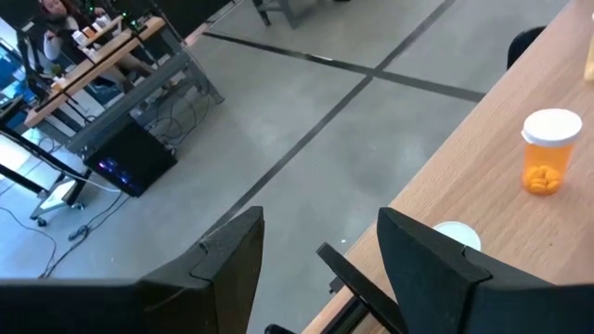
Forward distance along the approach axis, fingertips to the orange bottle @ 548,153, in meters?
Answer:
0.078 m
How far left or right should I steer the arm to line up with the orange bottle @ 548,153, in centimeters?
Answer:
14.2 cm to the right
